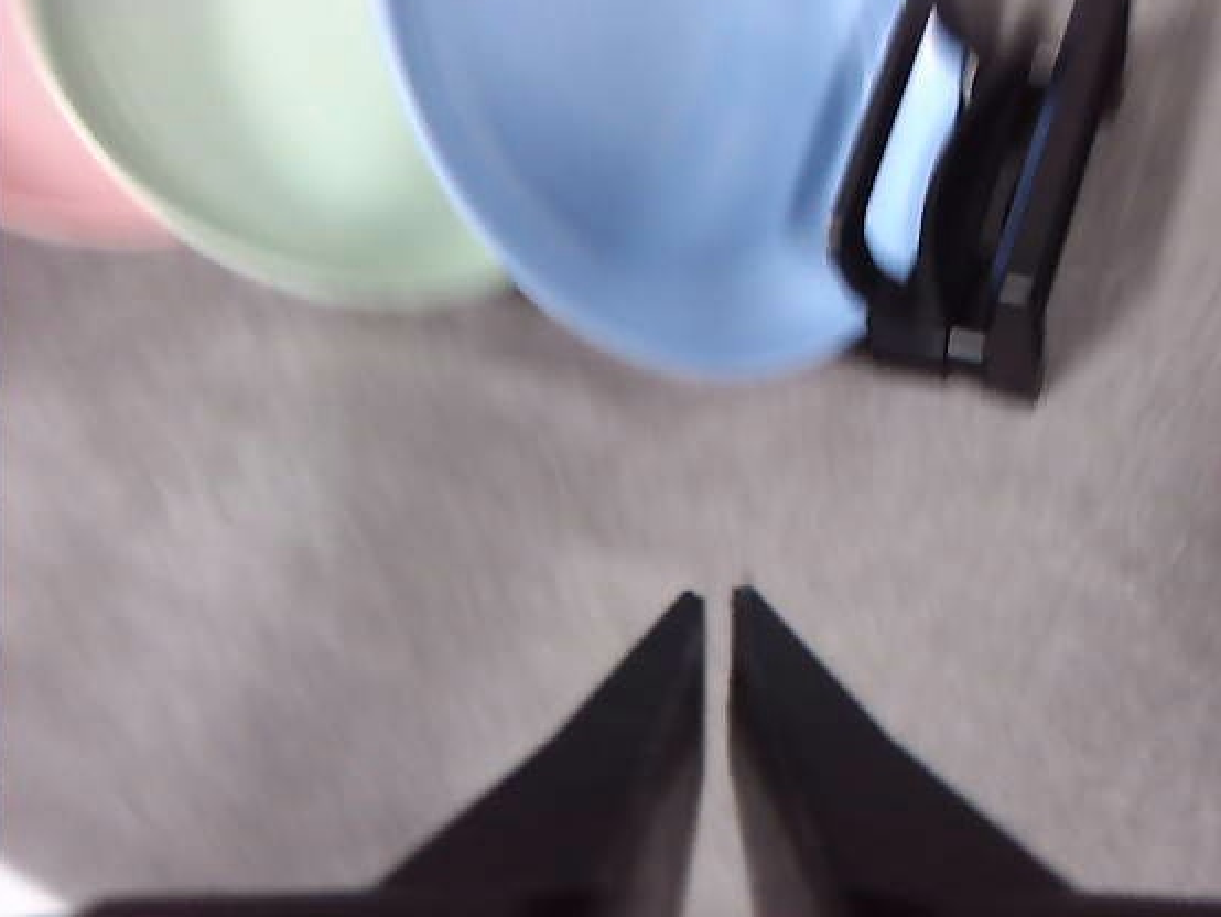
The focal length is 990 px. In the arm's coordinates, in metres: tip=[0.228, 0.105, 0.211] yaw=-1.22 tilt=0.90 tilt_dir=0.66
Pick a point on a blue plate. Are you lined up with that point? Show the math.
Blue plate: at (633, 104)
Going straight down, the gripper lands at: (942, 778)
Error right in the picture ≈ -0.056 m
Error up in the picture ≈ 0.173 m
Picture right, in the arm's axes = (cos(yaw), sin(yaw)) = (cos(-1.22), sin(-1.22)) = (0.344, -0.939)
Picture up, in the arm's axes = (-sin(yaw), cos(yaw)) = (0.939, 0.344)
Move = error right × picture right + error up × picture up = -0.056 × (0.344, -0.939) + 0.173 × (0.939, 0.344) = (0.143, 0.112) m
Goal = tip + move = (0.228, 0.105) + (0.143, 0.112) = (0.371, 0.217) m
Length of the move = √(0.143² + 0.112²) = 0.182 m
Lined up (within 0.02 m)? 0.182 ≥ 0.02, so no
